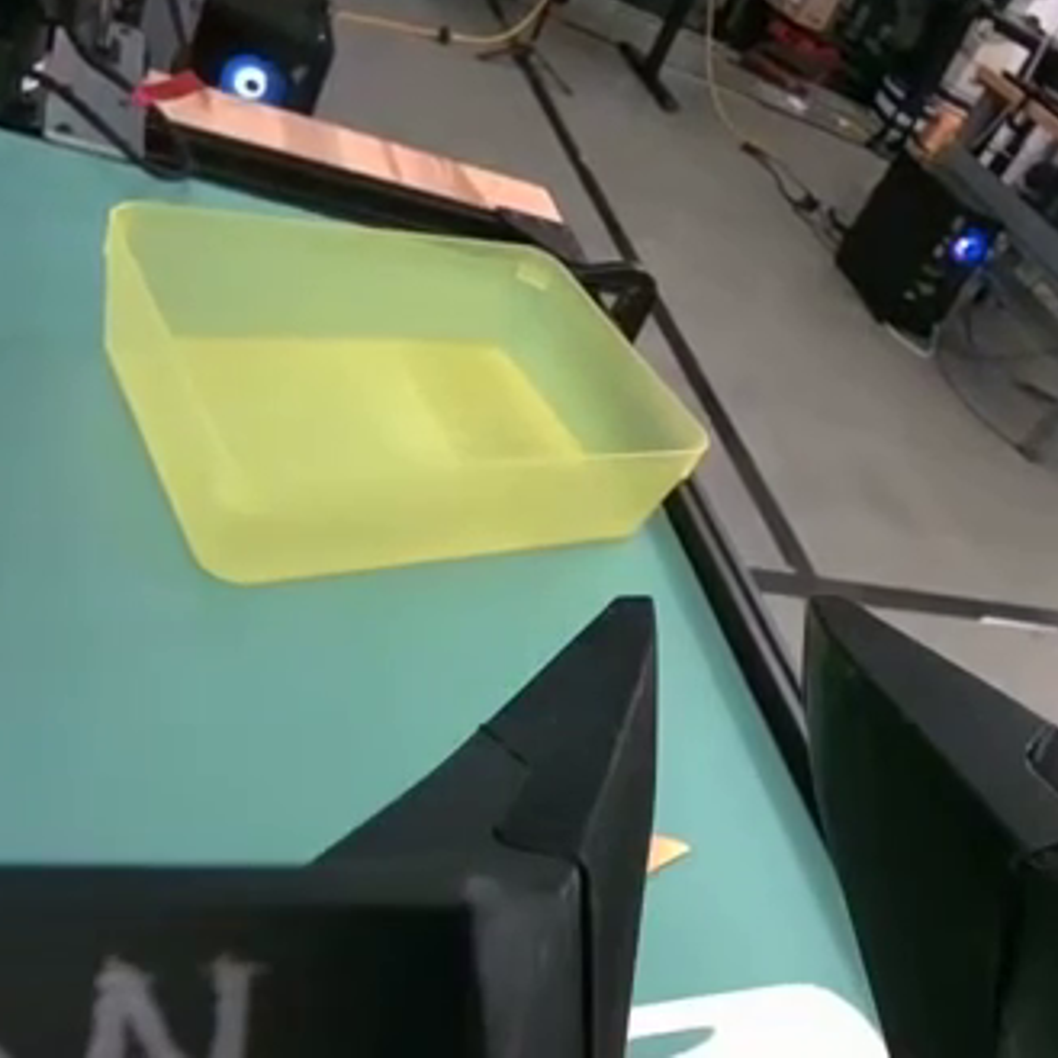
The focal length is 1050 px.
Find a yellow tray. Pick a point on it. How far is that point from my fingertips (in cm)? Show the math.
Where the fingertips would meet: at (754, 649), depth ≈ 10.9 cm
Yellow tray: at (406, 410), depth ≈ 56.0 cm
Forward = object depth − fingertip depth = 56.0 − 10.9 = 45.1 cm
Right of the fingertips ≈ -14.1 cm
Down from the fingertips ≈ -5.1 cm
Distance = √(forward² + right² + down²) = √(45.1² + (-14.1)² + (-5.1)²) = 47.5 cm
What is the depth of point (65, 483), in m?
0.415
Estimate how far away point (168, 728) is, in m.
0.357
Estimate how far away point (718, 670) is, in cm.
51.1
